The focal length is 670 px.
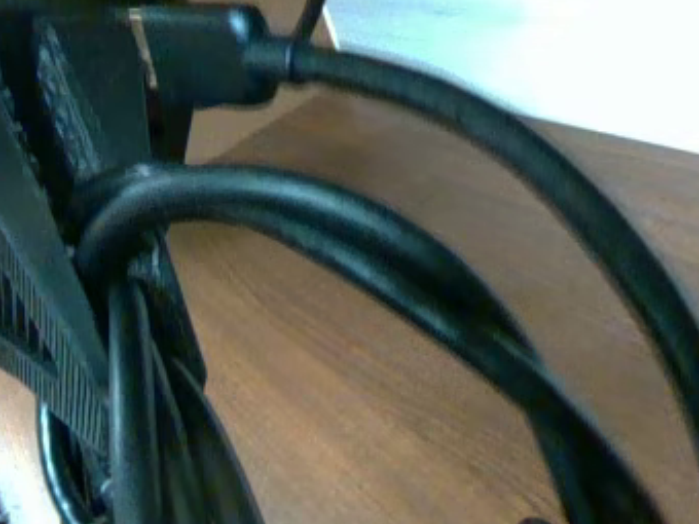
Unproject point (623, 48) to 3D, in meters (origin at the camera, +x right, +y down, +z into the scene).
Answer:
(0.279, -0.217, 0.701)

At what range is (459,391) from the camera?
1.787ft

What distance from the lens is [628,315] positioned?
55.3cm

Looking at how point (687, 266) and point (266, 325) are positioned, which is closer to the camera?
point (687, 266)

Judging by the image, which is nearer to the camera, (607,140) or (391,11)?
(607,140)

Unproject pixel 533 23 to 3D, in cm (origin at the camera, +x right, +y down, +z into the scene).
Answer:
(20.8, -26.9, 78.1)

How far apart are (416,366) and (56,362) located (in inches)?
19.21

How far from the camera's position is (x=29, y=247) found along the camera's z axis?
105 millimetres

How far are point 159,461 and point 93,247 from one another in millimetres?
38

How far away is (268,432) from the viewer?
0.574 meters

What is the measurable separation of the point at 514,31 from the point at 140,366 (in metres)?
0.795

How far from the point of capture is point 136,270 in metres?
0.111

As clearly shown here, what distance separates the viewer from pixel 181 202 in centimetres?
10.0

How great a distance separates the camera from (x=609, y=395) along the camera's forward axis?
1.633 ft

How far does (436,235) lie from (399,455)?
282mm

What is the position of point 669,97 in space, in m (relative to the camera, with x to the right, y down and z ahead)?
(0.321, -0.164, 0.690)

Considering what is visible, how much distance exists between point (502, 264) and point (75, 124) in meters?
0.566

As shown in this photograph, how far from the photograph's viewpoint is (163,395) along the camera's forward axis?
0.101 m

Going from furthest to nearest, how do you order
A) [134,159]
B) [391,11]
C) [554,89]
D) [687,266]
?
[391,11] → [554,89] → [687,266] → [134,159]

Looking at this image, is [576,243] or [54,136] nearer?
[54,136]

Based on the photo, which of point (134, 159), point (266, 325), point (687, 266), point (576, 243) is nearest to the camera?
point (134, 159)

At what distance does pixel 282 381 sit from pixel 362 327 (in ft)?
0.302

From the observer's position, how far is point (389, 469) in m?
0.504
